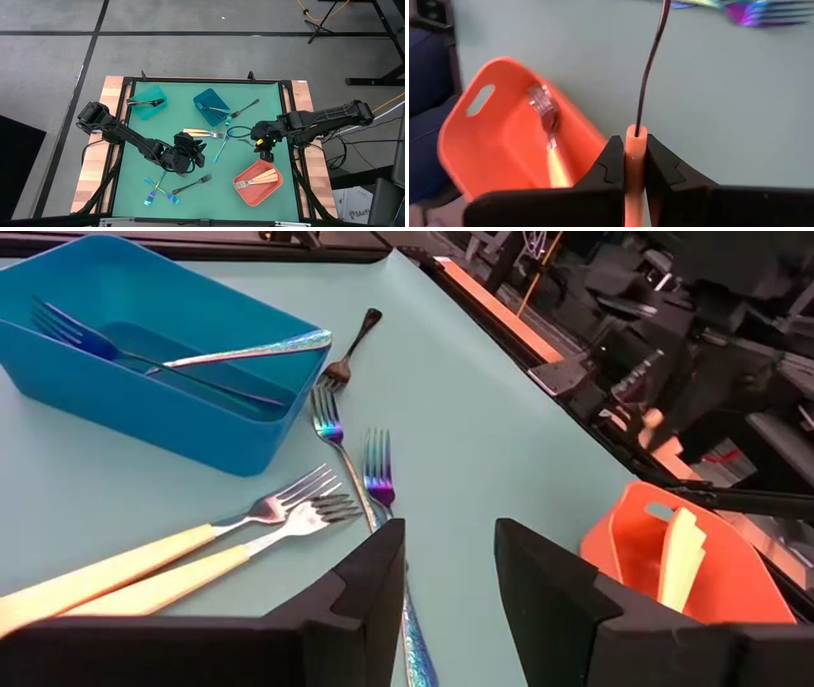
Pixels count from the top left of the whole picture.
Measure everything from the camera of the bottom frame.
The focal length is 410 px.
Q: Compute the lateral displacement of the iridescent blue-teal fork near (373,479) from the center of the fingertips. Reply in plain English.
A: I need to move sideways to line up with the iridescent blue-teal fork near (373,479), and the move is 0.041 m left.
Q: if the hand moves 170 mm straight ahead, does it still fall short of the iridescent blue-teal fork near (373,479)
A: yes
